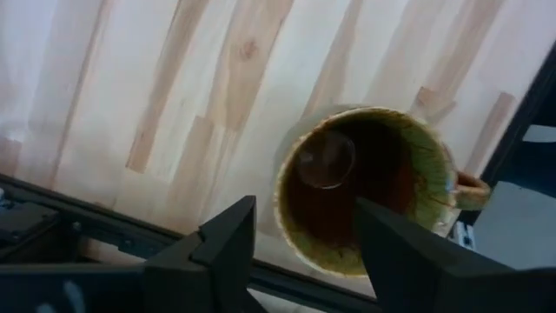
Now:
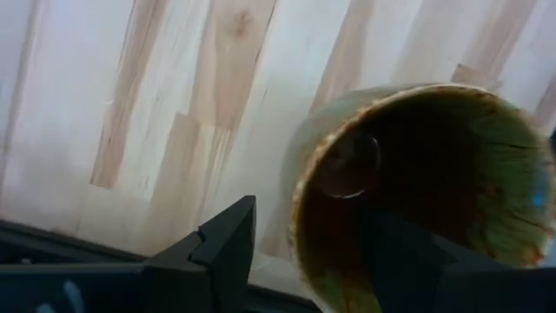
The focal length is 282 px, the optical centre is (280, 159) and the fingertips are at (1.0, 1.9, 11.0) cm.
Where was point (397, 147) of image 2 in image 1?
[366, 148]
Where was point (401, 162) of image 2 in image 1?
[368, 160]
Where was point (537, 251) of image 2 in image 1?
[442, 221]
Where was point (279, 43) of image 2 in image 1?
[279, 65]
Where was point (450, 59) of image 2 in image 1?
[414, 82]
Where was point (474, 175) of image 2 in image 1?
[412, 169]
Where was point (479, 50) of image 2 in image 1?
[437, 77]
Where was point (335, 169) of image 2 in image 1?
[319, 164]
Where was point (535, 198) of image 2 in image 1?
[442, 185]
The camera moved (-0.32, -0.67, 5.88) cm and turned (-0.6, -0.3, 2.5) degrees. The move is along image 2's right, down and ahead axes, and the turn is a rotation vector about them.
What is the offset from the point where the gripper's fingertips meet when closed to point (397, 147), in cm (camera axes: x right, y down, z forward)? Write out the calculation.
Same point in image 1: (366, 148)
Lens distortion: small
Without the rotation = (366, 148) rotated by (0.6, 0.3, -2.5) degrees = (367, 141)
Shift in x = 367 - 397 = -30 px
Pixels from centre = 367 - 280 = 87 px
Depth = (focal length * move right - pixels from centre * move ahead) / shift = (282 * (-0.32) - 87 * 5.88) / (-30) = (-90.24 - 511.56) / (-30) = -601.8 / (-30) = 20.1 cm
Right of the camera = (x - centre x) * depth / focal length = (397 - 280) * 20.1 / 282 = 8.3 cm
Down from the camera = (y - centre y) * depth / focal length = (147 - 159) * 20.1 / 282 = -0.9 cm
Offset = (right, down, depth) - fingertips = (8.3, -0.9, 20.1) - (1.0, 1.9, 11.0) = (7.3, -2.8, 9.1) cm
Between the fingers? no
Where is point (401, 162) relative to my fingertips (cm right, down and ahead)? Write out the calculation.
Same point in image 1: (368, 160)
Lens distortion: small
Without the rotation = (368, 160) rotated by (0.6, 0.3, -2.5) degrees = (370, 153)
Shift in x = 370 - 401 = -31 px
Pixels from centre = 370 - 280 = 90 px
Depth = (focal length * move right - pixels from centre * move ahead) / shift = (282 * (-0.32) - 90 * 5.88) / (-31) = (-90.24 - 529.2) / (-31) = -619.44 / (-31) = 20.0 cm
Right of the camera = (x - centre x) * depth / focal length = (401 - 280) * 20.0 / 282 = 8.6 cm
Down from the camera = (y - centre y) * depth / focal length = (162 - 159) * 20.0 / 282 = 0.2 cm
Offset = (right, down, depth) - fingertips = (8.6, 0.2, 20.0) - (1.0, 1.9, 11.0) = (7.6, -1.7, 9.0) cm
Between the fingers? no
